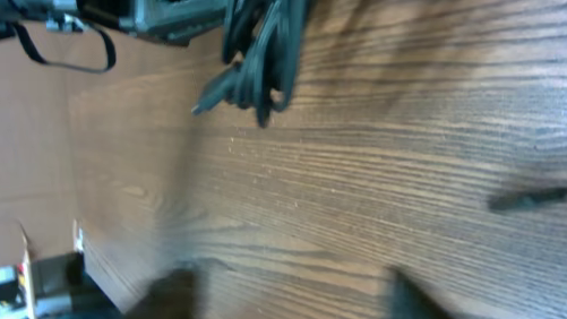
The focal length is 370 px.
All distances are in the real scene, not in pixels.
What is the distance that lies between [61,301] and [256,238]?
3.79 meters

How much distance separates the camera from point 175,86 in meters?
0.43

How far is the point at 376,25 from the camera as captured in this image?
8.55 inches

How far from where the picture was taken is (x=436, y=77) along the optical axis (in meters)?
0.19

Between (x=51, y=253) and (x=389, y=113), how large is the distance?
36.67 inches

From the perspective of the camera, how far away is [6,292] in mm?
1283

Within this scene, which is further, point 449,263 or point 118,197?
point 118,197

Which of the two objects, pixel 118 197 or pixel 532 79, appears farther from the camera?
pixel 118 197

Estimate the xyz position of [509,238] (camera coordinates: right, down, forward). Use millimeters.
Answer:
(111, 38, 175)

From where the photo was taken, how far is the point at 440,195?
7.88 inches

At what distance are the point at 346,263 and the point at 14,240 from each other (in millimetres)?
869

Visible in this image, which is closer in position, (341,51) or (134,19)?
(134,19)

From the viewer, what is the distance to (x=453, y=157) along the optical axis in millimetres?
192

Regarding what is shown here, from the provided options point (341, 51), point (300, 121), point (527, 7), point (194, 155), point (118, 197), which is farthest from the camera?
point (118, 197)

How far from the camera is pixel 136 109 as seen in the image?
0.54m

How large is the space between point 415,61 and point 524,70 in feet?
0.18

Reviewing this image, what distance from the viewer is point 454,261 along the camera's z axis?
0.652ft

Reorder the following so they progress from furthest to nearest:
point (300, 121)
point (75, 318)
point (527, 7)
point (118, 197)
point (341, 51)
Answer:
point (75, 318) > point (118, 197) > point (300, 121) > point (341, 51) > point (527, 7)

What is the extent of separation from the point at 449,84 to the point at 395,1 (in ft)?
0.19

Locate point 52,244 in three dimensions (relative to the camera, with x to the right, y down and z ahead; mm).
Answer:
(-541, 200, 881)

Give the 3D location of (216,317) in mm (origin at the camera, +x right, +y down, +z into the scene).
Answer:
(-75, 178, 422)

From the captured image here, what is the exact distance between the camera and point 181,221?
46.1cm
